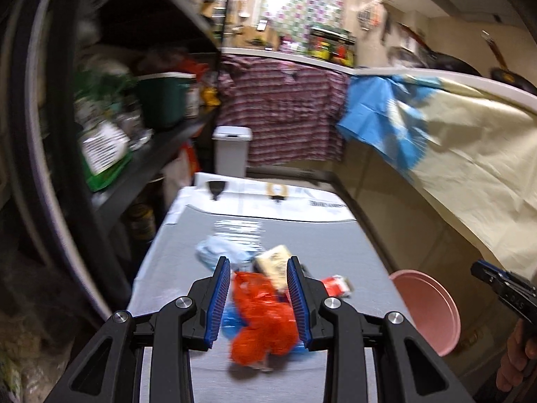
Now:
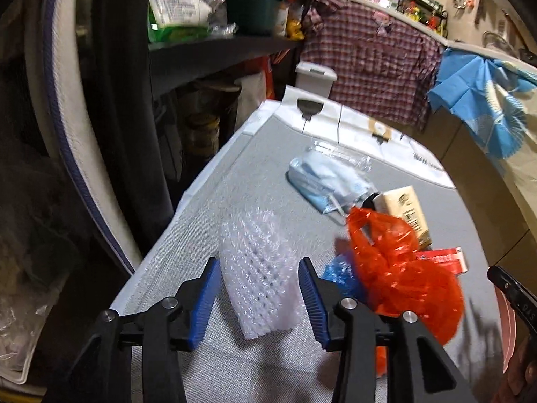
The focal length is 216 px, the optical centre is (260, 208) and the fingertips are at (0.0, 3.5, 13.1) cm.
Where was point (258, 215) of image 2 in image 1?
[181, 287]
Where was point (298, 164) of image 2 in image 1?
[202, 247]
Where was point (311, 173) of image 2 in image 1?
[210, 253]
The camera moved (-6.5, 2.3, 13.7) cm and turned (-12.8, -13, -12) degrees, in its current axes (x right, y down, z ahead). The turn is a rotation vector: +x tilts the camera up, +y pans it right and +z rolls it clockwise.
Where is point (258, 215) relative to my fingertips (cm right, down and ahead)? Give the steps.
Same point in image 1: (181, 287)
Lens distortion: too large to triangulate
Depth: about 15.6 cm
Right of the camera = (x - centre x) * depth / focal length = (258 - 260) * 15.6 / 216 = -0.1 cm
Down from the camera = (y - centre y) * depth / focal length = (215 - 208) * 15.6 / 216 = 0.5 cm
From the fingertips = (right, down, depth) - fingertips = (-0.1, 0.5, 15.6) - (0.0, 3.5, 13.1) = (-0.1, -3.0, 2.5) cm
Would closing now pinch that exact spot? no
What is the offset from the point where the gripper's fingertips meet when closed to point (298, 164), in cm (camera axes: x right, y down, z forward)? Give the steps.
Same point in image 1: (202, 247)
Lens distortion: too large to triangulate
Depth: about 25.1 cm
Right of the camera: about 4.6 cm
Down from the camera: about -5.3 cm
From the fingertips = (right, down, depth) - fingertips = (4.6, -5.3, 25.1) - (0.0, 3.5, 13.1) = (4.6, -8.8, 12.0) cm
Would closing now pinch that exact spot? no
